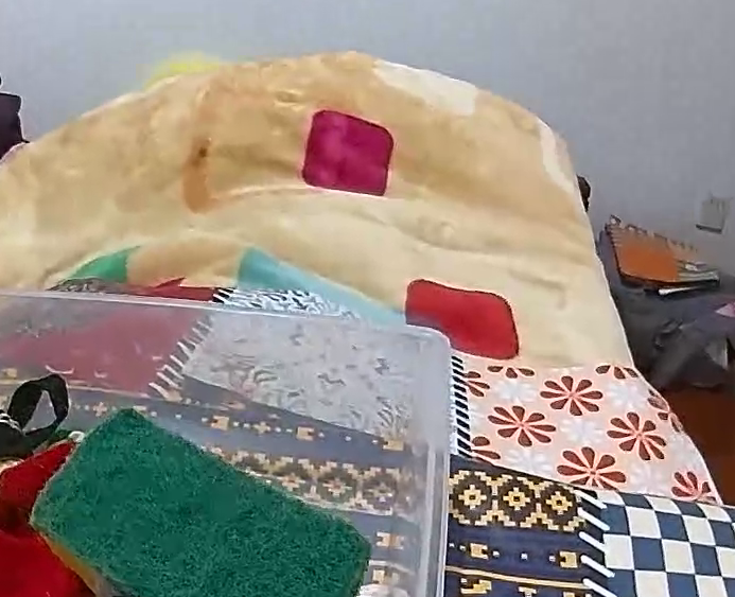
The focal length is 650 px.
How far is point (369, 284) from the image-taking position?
527mm

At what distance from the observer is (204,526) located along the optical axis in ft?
0.371

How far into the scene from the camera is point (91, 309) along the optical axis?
23.6cm

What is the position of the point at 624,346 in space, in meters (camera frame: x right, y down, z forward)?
(0.224, 0.030, 0.543)

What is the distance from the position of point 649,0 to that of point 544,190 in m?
0.986

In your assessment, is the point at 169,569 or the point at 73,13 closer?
the point at 169,569

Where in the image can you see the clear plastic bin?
(424, 438)

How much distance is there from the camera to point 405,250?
1.880ft

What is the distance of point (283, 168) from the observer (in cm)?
65.0

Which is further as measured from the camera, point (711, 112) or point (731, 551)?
point (711, 112)

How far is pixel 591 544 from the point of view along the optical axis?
0.235 meters

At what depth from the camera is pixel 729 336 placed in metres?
1.211

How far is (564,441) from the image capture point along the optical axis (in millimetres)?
369

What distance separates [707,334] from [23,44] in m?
1.638

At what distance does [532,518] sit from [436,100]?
56.1cm

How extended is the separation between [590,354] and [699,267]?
980mm

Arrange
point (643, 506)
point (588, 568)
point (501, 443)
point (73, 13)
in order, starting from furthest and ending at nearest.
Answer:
point (73, 13), point (501, 443), point (643, 506), point (588, 568)

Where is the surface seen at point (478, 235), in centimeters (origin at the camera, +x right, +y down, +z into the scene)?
(10.6, -6.2, 62.0)
